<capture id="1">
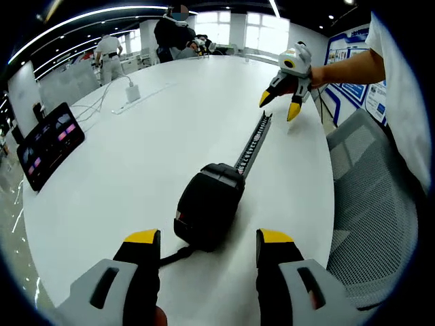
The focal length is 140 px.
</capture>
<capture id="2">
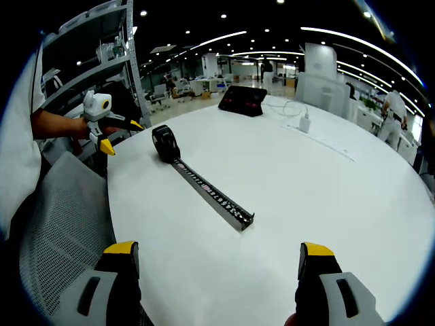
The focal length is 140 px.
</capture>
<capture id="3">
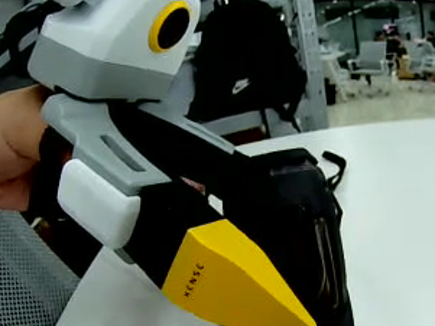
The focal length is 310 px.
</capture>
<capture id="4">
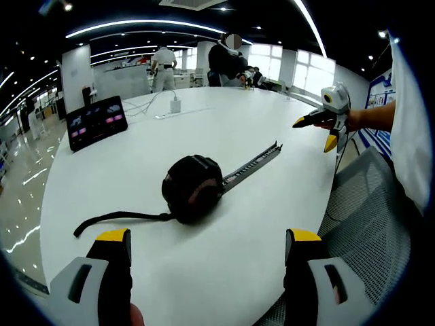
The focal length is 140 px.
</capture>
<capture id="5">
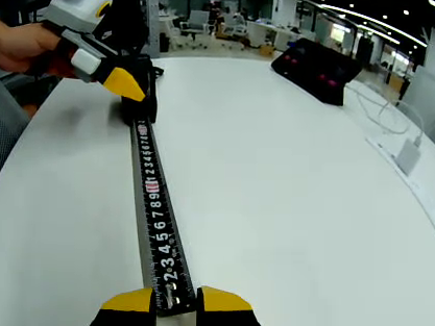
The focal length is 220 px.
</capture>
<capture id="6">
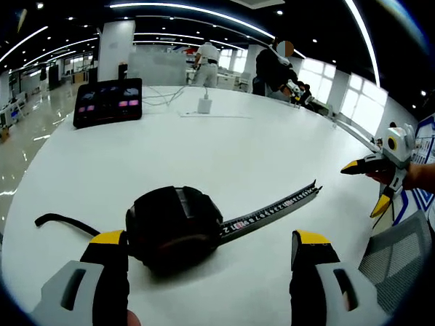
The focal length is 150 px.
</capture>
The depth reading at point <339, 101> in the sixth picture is 3447 mm.
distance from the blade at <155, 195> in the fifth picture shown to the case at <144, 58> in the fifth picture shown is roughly 201 mm
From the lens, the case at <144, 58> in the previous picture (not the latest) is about 268 mm away.
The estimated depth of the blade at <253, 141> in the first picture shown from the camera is 264 mm.
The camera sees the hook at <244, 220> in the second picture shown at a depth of 192 mm.
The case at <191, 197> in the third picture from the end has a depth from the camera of 164 mm.
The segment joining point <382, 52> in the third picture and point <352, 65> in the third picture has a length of 566 mm.
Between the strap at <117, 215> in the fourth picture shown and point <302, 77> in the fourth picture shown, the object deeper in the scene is point <302, 77> in the fourth picture shown.
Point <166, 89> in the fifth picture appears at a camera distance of 390 mm.
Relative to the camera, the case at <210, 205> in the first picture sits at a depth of 102 mm.
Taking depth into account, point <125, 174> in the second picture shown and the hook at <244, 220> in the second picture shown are 336 mm apart.
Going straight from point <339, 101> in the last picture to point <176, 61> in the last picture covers 5034 mm.
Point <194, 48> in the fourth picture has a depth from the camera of 4800 mm.
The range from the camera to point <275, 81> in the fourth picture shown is 4040 mm.
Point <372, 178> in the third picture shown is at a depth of 292 mm.
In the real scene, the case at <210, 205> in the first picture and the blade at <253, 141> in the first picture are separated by 194 mm, point to point.
